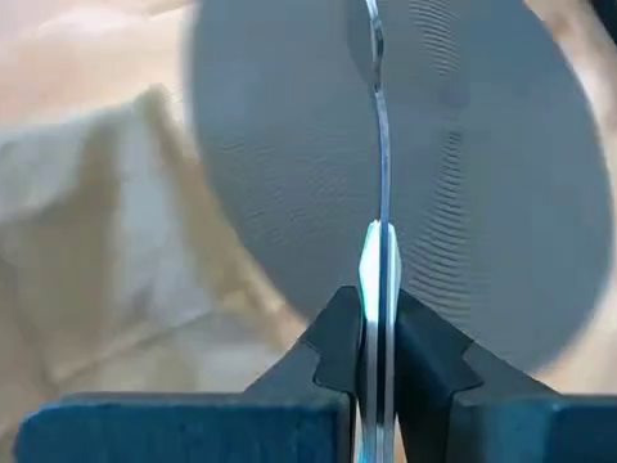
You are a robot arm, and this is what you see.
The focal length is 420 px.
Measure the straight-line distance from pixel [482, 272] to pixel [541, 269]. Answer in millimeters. About 65 mm.
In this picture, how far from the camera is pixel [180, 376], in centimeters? Around 18.9 cm.
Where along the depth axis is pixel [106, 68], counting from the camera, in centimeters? It's roughly 22.2 cm from the lens.
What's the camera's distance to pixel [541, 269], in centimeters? Roughly 31.8 cm.
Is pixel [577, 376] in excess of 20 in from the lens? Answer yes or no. No.
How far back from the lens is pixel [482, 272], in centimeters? About 29.1 cm.
